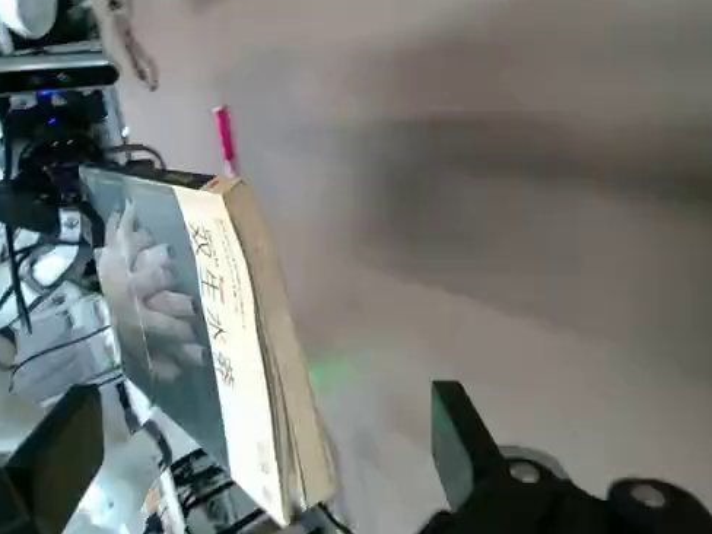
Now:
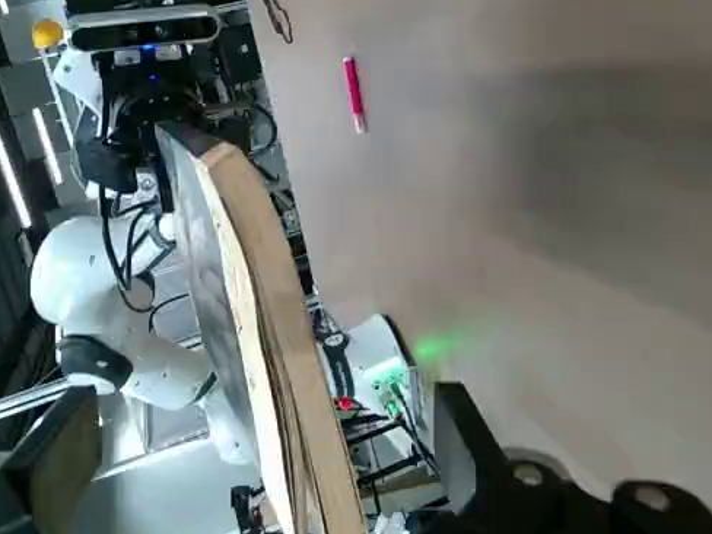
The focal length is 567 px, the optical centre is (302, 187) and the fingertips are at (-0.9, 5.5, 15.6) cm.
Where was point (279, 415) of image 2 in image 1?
[272, 406]
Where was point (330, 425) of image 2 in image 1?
[309, 415]
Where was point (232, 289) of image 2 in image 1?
[213, 299]
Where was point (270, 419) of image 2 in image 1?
[256, 413]
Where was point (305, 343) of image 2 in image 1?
[289, 339]
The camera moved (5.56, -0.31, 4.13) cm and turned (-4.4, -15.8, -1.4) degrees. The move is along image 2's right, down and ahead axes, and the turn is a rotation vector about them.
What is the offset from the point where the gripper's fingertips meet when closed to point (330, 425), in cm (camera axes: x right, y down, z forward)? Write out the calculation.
Same point in image 1: (309, 415)
Lens distortion: small
With the camera's turn undone = (309, 415) rotated by (4.4, 15.8, 1.4) degrees = (462, 376)
Parallax in x = 462 - 330 = 132 px
Pixels from centre = 462 - 302 = 160 px
Depth = (focal length * move right - pixels from centre * move ahead) / parallax = (567 * 5.56 - 160 * 4.13) / 132 = (3152.52 - 660.8) / 132 = 2491.72 / 132 = 18.9 cm
Right of the camera = (x - centre x) * depth / focal length = (330 - 302) * 18.9 / 567 = 0.9 cm
Down from the camera = (y - centre y) * depth / focal length = (425 - 187) * 18.9 / 567 = 7.9 cm
From the fingertips = (right, down, depth) - fingertips = (0.9, 7.9, 18.9) - (-0.9, 5.5, 15.6) = (1.8, 2.4, 3.3) cm
Between the fingers? no
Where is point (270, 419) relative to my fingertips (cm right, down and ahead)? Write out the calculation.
Same point in image 1: (256, 413)
Lens distortion: small
With the camera's turn undone = (256, 413) rotated by (4.4, 15.8, 1.4) degrees = (408, 367)
Parallax in x = 408 - 270 = 138 px
Pixels from centre = 408 - 302 = 106 px
Depth = (focal length * move right - pixels from centre * move ahead) / parallax = (567 * 5.56 - 106 * 4.13) / 138 = (3152.52 - 437.78) / 138 = 2714.74 / 138 = 19.7 cm
Right of the camera = (x - centre x) * depth / focal length = (270 - 302) * 19.7 / 567 = -1.1 cm
Down from the camera = (y - centre y) * depth / focal length = (419 - 187) * 19.7 / 567 = 8.1 cm
From the fingertips = (right, down, depth) - fingertips = (-1.1, 8.1, 19.7) - (-0.9, 5.5, 15.6) = (-0.2, 2.6, 4.1) cm
Between the fingers? no
